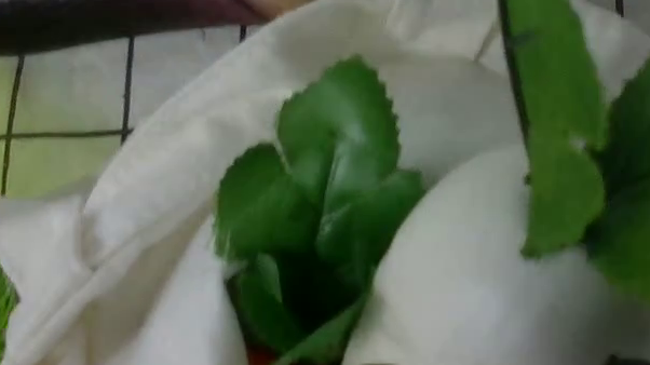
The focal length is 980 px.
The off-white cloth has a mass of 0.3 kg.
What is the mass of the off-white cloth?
The off-white cloth has a mass of 0.3 kg.
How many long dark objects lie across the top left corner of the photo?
There is one long dark object there.
Which object has the greater depth, the spot @ [491, 338] or the off-white cloth bag @ [113, 338]?
The off-white cloth bag
How much further away from here is the point at [64, 18] than the point at [373, 8] (mm)?
About 143 millimetres
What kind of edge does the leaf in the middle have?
A jagged, toothed edge
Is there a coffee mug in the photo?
No, there is no coffee mug in view.
